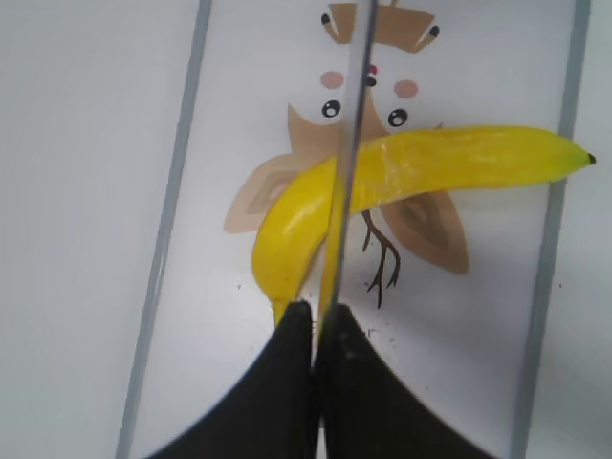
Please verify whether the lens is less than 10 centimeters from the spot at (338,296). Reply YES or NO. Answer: NO
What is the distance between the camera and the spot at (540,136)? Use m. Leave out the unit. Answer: 0.227
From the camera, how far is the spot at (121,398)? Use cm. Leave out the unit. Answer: 28.1
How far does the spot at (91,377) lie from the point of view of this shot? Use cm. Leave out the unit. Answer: 28.6
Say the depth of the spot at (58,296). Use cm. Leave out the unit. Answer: 29.0
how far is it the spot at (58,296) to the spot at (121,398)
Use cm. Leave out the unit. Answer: 7.3
